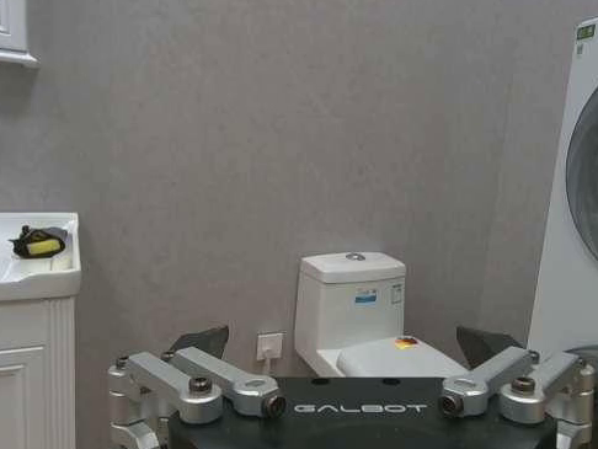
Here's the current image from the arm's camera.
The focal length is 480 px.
- point 464,27 distance to camera: 1.27 m
- estimated depth of point 545,42: 1.29 m
- depth to point 529,192: 1.36 m
- measured depth of point 196,197: 1.06 m
- range to point 199,299: 1.11 m
- depth at point 96,229: 0.99 m
- point 466,235 observed depth: 1.44 m
